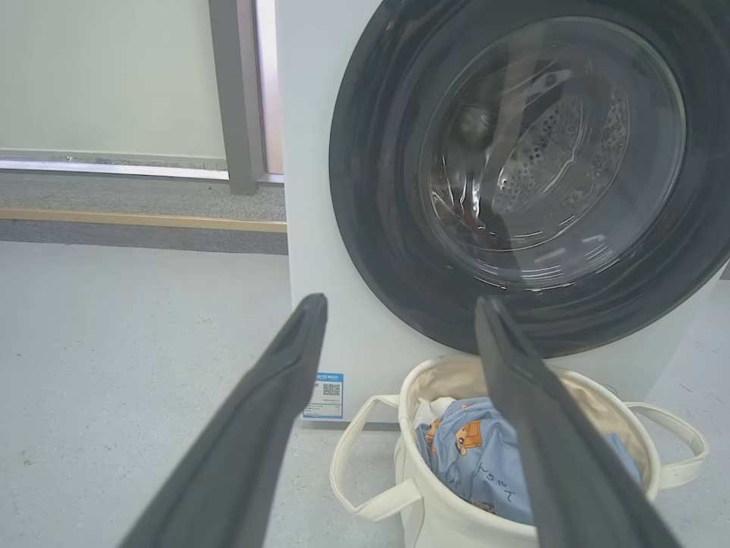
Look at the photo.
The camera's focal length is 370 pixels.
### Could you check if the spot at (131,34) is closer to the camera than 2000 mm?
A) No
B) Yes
B) Yes

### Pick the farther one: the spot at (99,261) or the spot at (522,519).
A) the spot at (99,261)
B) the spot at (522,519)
A) the spot at (99,261)

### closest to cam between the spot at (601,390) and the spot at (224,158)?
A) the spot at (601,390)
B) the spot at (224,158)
A) the spot at (601,390)

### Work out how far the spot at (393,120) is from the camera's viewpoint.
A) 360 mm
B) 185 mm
A) 360 mm

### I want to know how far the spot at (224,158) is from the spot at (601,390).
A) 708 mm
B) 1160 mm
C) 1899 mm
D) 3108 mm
B) 1160 mm

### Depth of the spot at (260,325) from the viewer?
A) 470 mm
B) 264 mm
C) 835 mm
C) 835 mm

